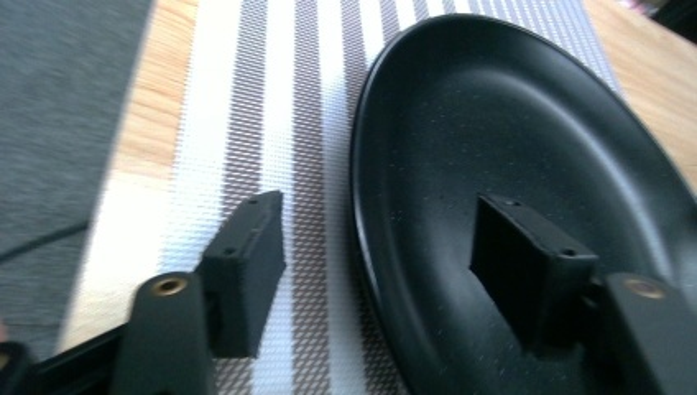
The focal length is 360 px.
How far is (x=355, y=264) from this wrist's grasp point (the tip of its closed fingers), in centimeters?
1.9

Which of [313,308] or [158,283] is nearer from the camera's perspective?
[158,283]

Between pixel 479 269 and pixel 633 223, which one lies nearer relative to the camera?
pixel 479 269

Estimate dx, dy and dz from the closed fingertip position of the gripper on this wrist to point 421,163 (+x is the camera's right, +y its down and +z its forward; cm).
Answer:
(1.8, -2.0, 2.0)

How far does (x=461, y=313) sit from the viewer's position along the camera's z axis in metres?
0.106

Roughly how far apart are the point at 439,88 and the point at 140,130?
0.118 meters

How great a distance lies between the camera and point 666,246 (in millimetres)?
182

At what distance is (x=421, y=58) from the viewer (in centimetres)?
14.7

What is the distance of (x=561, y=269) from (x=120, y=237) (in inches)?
4.16

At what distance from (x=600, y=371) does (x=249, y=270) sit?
65mm

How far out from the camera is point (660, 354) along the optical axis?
4.9 cm

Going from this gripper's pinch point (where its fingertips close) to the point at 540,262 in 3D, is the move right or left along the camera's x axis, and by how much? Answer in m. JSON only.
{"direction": "right", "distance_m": 0.028}

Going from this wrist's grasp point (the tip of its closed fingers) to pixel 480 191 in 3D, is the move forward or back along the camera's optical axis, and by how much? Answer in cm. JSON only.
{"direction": "forward", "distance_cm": 3.5}

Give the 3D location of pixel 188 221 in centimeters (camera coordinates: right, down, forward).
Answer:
(-4.7, 0.7, 10.4)

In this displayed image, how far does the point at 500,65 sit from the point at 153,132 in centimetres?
15.7

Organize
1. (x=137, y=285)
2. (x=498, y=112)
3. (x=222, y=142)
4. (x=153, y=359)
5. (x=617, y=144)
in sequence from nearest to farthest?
(x=153, y=359), (x=137, y=285), (x=222, y=142), (x=498, y=112), (x=617, y=144)

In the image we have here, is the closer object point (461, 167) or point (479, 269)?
point (479, 269)

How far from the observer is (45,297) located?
57.2cm

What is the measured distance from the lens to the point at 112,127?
2.332 ft

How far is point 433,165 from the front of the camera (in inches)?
5.41

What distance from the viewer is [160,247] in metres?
0.099

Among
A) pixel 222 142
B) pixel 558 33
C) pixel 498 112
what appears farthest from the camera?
pixel 558 33

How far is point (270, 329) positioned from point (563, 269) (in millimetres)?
76

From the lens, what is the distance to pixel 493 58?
173mm

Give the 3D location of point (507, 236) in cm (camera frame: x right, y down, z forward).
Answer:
(3.6, 0.9, 8.1)

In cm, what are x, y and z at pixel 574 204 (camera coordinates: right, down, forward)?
(11.4, 0.4, 17.9)

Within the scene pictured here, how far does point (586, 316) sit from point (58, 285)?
0.746 metres
